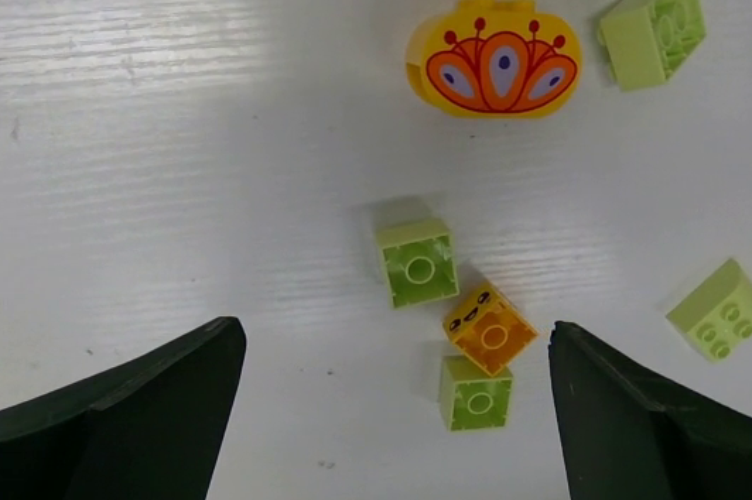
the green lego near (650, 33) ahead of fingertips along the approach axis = 122 millimeters
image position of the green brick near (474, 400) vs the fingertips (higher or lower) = Lower
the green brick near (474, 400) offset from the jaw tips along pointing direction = 45 millimeters
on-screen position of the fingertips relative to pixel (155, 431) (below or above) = Above
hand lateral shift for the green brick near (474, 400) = 38 millimeters right
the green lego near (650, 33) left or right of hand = Right
